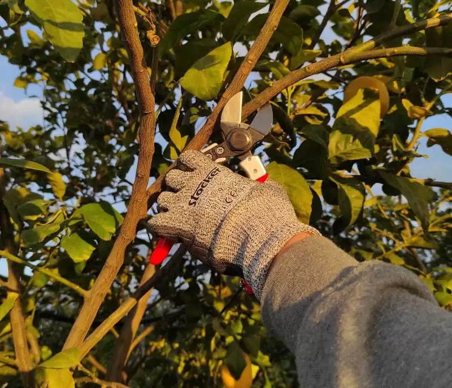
grip width for the pruning shears near (232,149) ... 6.9 centimetres
object length the pruning shears near (232,149) ... 20.8 centimetres
measured depth of the gray work glove near (226,218) ... 67.6 centimetres
the green leaf near (355,129) distance to camera ... 77.3 centimetres
longest side of the glove cuff near (270,252) ... 7.6 centimetres
width (the glove finger near (194,159)) ... 1.9 centimetres
the gray work glove near (226,218) - width ... 10.0 centimetres
